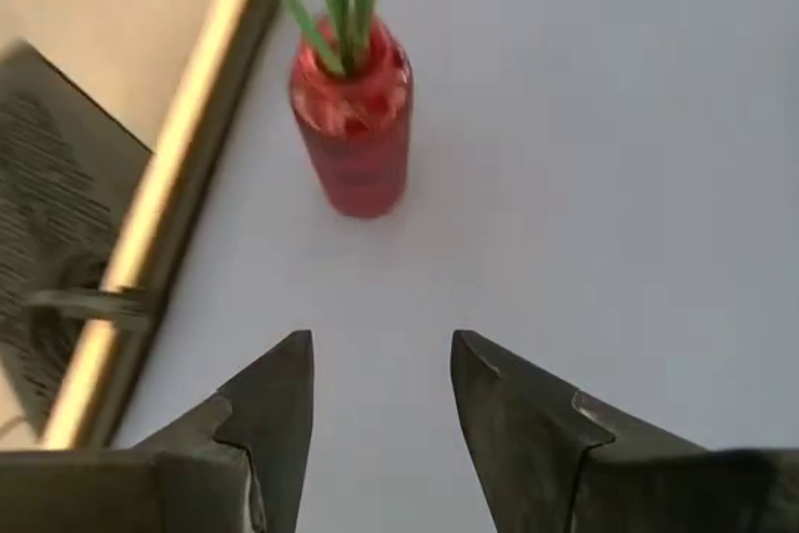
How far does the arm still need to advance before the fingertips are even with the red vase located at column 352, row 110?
approximately 4 inches
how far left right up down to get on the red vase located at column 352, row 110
left: 0 inches, up: 2 inches
